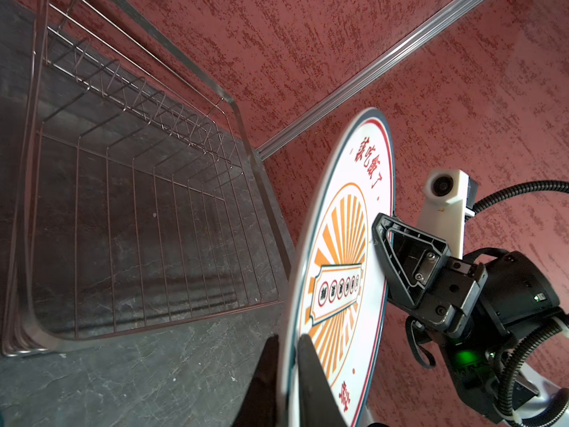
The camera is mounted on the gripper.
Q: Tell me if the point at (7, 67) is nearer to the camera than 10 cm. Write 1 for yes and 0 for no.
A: 0
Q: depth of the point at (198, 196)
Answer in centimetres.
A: That's 45.4 cm.
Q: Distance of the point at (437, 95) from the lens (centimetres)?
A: About 66.6 cm from the camera.
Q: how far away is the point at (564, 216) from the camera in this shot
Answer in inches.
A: It's 20.9 in away.
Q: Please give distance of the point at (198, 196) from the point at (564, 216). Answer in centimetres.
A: ~80.4 cm
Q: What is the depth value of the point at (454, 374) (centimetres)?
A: About 25.8 cm.
